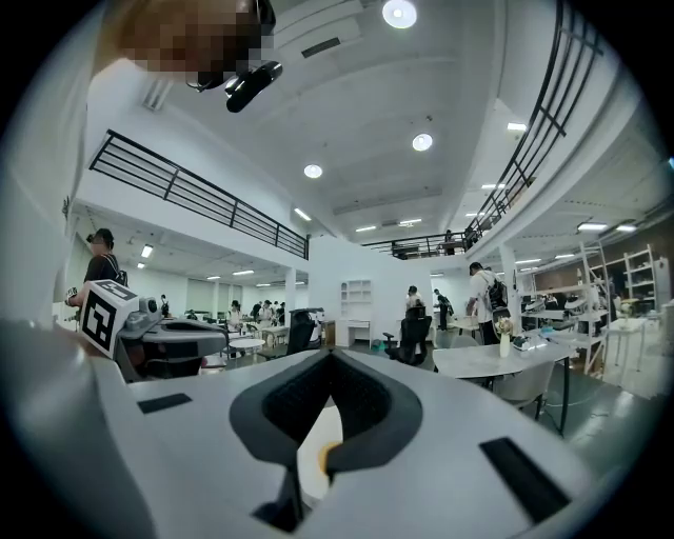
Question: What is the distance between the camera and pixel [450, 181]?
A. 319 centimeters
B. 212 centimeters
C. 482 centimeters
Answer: C.

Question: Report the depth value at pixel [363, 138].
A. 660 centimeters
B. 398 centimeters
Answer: B.

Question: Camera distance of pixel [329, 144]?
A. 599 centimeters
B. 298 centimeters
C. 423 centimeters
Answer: C.

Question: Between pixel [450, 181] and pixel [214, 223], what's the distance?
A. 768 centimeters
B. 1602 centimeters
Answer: A.

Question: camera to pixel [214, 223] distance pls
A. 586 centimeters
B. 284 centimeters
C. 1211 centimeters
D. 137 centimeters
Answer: B.

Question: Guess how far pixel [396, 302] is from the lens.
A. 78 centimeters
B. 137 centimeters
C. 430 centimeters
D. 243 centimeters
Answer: C.

